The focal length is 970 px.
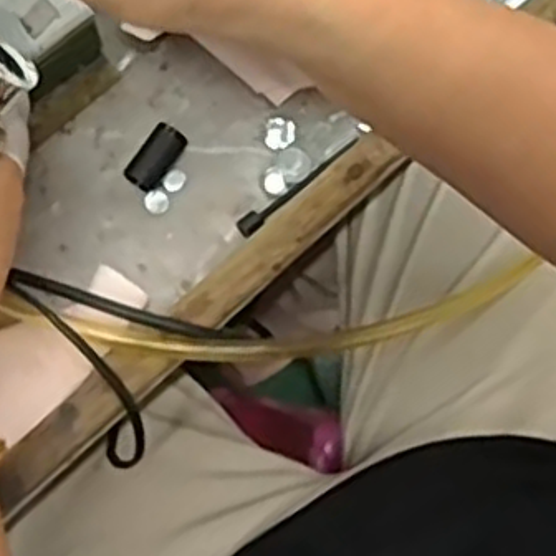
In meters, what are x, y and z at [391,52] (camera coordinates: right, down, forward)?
(0.034, -0.067, 0.290)

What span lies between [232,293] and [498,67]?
0.159 meters

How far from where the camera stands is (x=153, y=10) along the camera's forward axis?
268 mm

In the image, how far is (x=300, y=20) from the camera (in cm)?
28.0

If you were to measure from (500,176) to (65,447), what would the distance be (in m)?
0.198

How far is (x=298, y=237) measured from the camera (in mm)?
421

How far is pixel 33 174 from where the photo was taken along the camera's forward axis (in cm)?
43.0

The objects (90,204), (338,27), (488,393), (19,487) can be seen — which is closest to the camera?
(338,27)

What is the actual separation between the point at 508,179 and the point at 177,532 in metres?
0.285

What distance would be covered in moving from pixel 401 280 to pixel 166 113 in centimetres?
18.6

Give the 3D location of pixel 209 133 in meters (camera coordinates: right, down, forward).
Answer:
(-0.032, -0.067, 0.445)

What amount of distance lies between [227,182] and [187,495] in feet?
0.588

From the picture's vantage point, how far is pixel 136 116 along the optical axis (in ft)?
1.448

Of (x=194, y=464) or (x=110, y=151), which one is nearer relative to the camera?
(x=110, y=151)

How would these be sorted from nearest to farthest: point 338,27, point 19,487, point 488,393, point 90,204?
point 338,27 < point 19,487 < point 90,204 < point 488,393

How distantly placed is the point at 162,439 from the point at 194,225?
0.149 meters

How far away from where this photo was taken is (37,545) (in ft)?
1.652

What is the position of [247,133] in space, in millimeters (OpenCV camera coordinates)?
(-14, -67, 446)

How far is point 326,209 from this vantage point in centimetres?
42.2

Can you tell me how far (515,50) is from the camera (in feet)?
0.982

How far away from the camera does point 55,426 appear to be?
39.2cm

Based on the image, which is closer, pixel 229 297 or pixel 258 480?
pixel 229 297

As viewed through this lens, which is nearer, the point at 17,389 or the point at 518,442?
the point at 17,389
